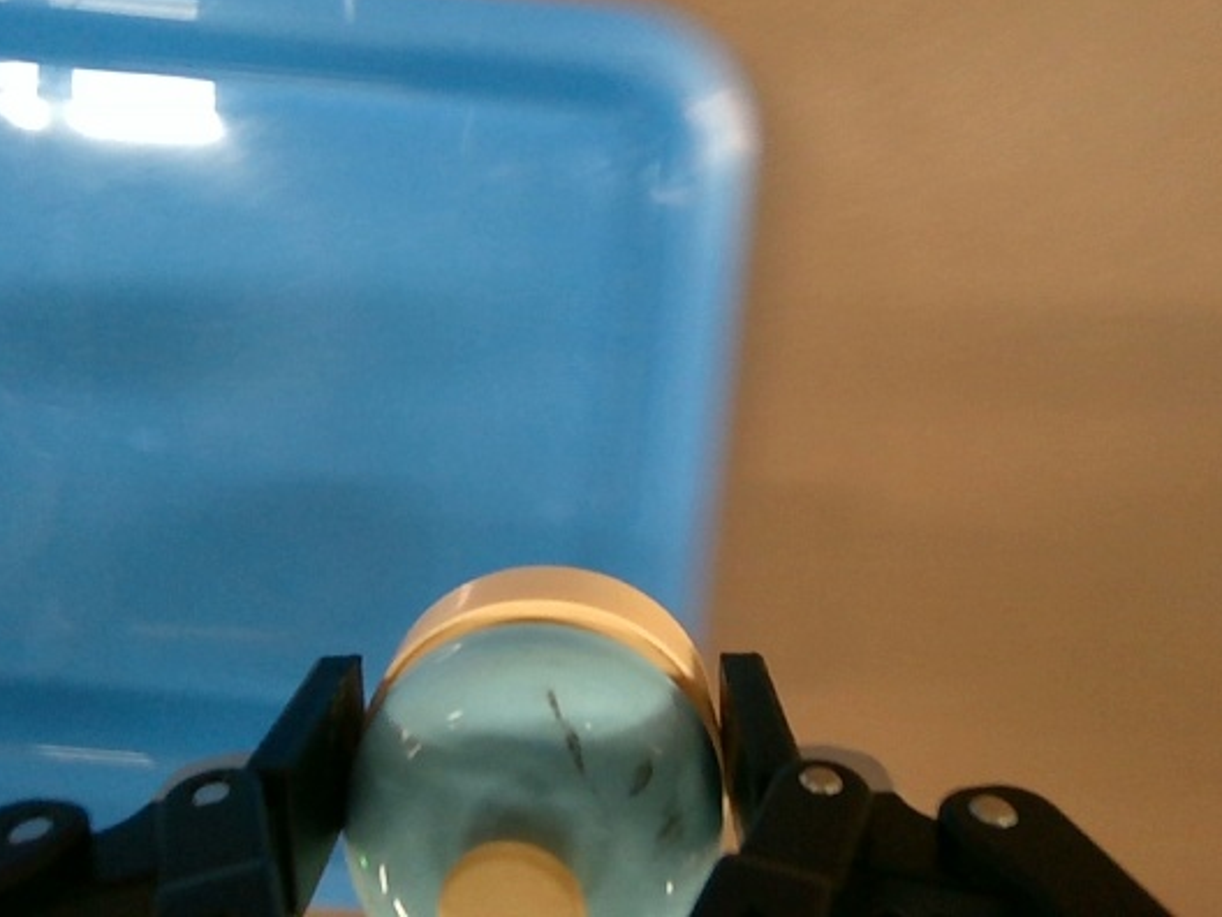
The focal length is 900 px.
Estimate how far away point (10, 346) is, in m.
0.264
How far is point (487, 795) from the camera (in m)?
0.122
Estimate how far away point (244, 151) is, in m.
0.256
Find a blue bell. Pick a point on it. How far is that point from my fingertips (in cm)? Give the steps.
Where the fingertips would meet: at (538, 691), depth ≈ 16.4 cm
Blue bell: at (538, 744), depth ≈ 12.4 cm
Forward = object depth - fingertip depth = 12.4 - 16.4 = -4.0 cm
Right of the fingertips ≈ 0.3 cm
Down from the fingertips ≈ -0.7 cm
Straight-line distance = √(forward² + right² + down²) = √((-4.0)² + 0.3² + (-0.7)²) = 4.1 cm
